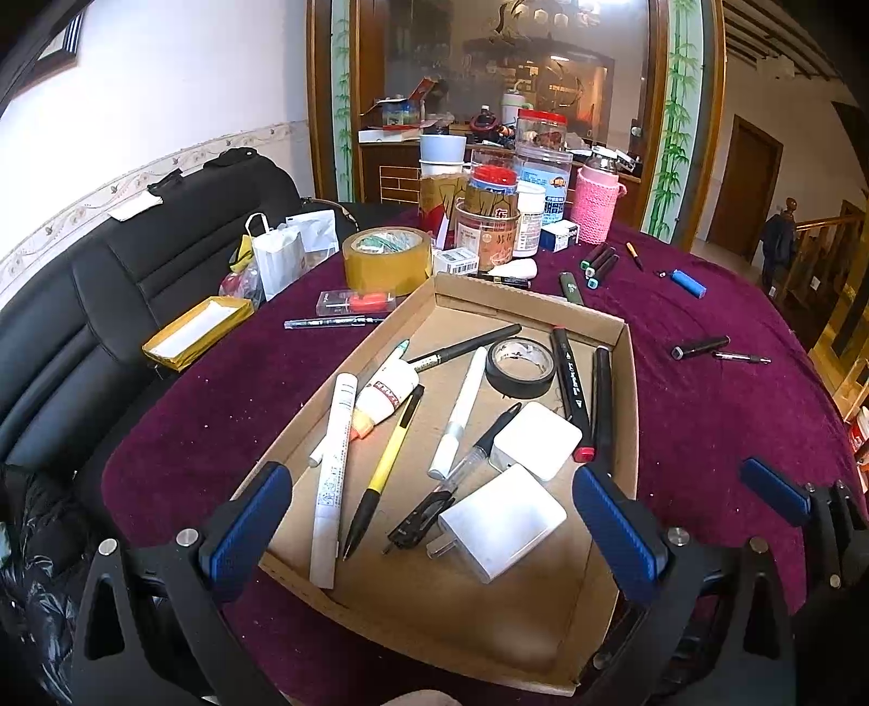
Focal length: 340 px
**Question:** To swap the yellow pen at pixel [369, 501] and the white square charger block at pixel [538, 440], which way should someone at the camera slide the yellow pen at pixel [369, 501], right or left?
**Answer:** right

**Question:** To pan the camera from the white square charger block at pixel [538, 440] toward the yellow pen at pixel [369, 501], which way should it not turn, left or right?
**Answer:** right

